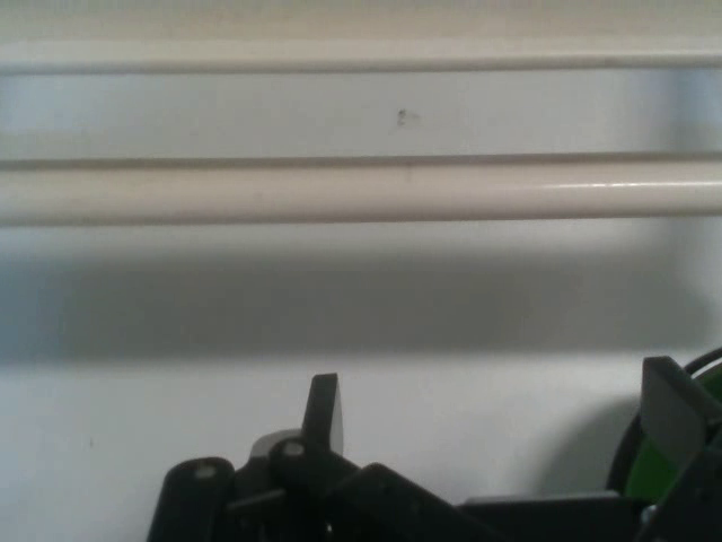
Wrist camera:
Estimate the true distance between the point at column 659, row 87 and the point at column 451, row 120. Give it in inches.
They're about 4.4 inches apart.
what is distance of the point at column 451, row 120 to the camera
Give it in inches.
It's about 14.2 inches away.
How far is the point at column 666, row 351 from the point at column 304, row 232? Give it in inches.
About 7.3 inches.
